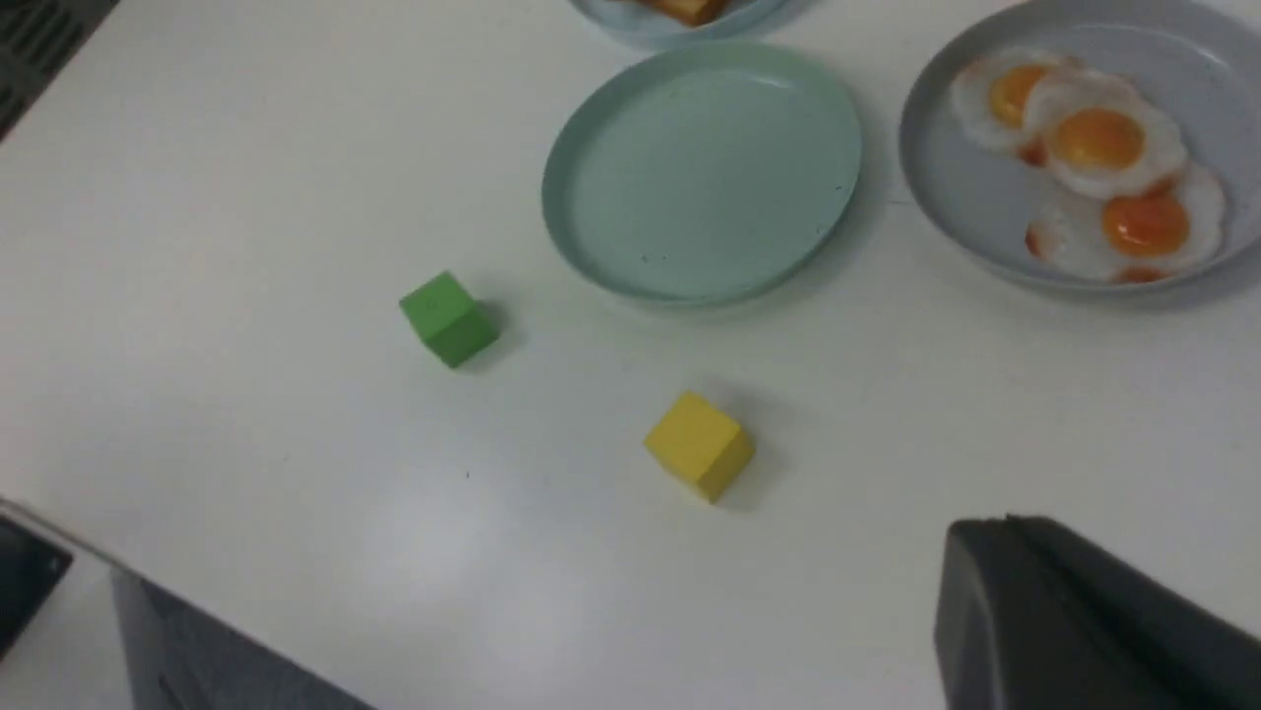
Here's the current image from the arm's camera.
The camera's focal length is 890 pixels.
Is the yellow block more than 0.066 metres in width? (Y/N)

N

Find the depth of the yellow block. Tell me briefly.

0.419 metres.

